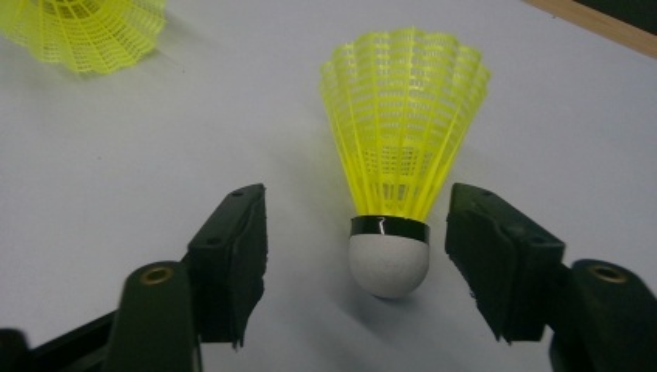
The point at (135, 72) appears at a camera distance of 6.5 inches.
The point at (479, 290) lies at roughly 3.2 inches from the camera.
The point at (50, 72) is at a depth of 6.2 inches.
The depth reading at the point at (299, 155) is 5.8 inches.
